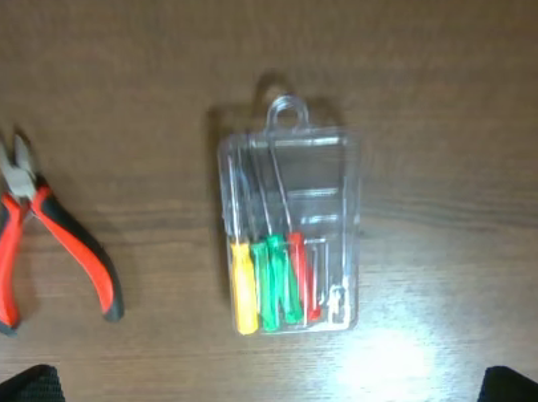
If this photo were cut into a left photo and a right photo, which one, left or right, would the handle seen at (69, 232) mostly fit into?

left

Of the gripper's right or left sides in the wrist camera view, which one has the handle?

left

